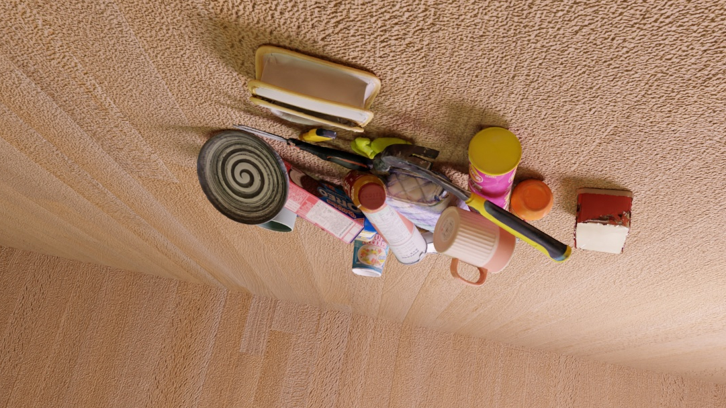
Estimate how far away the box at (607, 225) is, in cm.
103.7
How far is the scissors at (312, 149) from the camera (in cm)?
98.8
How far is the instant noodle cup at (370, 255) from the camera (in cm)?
144.9
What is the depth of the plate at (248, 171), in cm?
107.9
